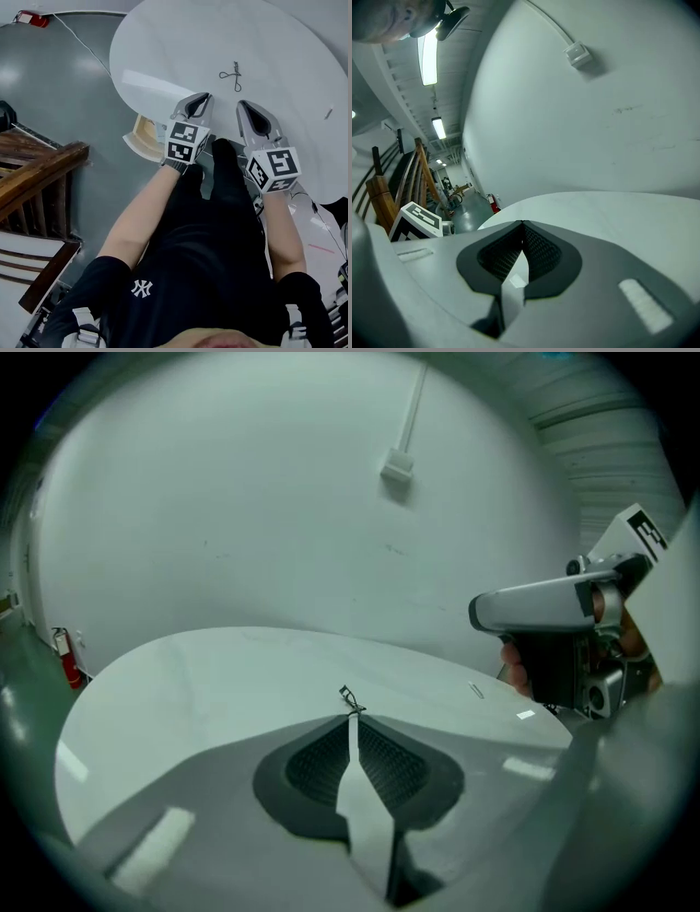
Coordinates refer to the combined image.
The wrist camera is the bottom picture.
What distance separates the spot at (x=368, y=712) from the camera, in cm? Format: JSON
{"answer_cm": 25.7}
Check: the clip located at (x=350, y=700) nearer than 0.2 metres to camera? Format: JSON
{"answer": false}
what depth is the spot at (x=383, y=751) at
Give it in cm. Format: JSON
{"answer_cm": 7.8}
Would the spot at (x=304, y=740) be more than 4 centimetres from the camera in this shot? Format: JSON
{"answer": true}
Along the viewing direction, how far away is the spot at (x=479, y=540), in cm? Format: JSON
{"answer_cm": 49.2}
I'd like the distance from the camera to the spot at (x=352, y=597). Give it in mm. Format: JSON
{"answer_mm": 500}
